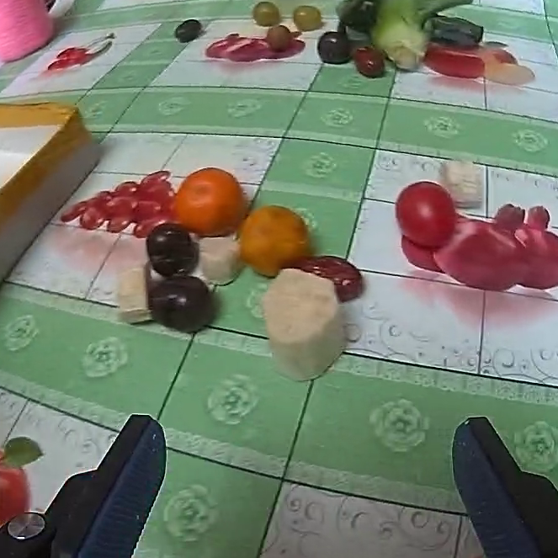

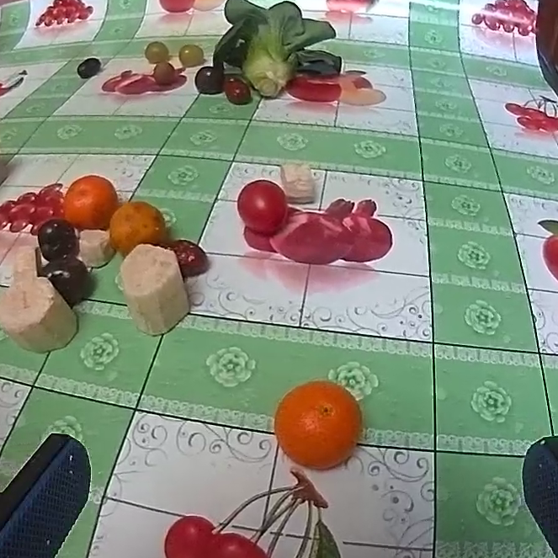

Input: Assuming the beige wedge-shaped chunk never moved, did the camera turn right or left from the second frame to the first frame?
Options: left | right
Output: left
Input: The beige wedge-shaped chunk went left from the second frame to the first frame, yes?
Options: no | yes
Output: no
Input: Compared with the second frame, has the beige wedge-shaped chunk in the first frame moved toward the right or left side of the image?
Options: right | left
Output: right
